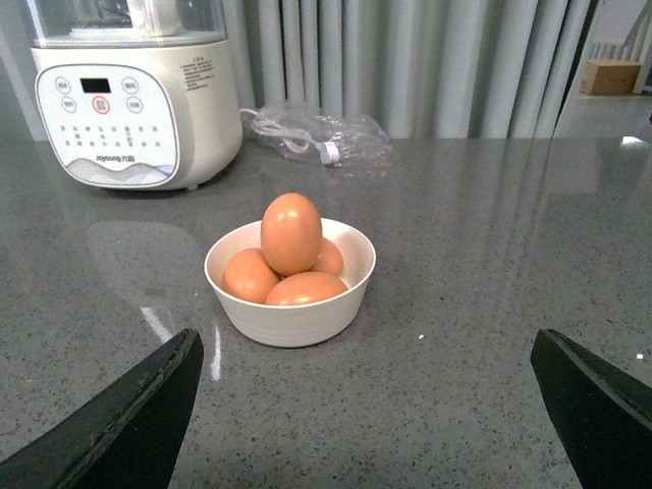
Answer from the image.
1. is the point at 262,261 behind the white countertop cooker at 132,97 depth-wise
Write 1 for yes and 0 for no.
0
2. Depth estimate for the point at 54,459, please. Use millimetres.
61 mm
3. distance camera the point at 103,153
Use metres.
0.448 m
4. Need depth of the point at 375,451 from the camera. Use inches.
8.2 in
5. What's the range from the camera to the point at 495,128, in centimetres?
71.2 cm
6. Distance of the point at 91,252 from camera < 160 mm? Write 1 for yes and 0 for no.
0
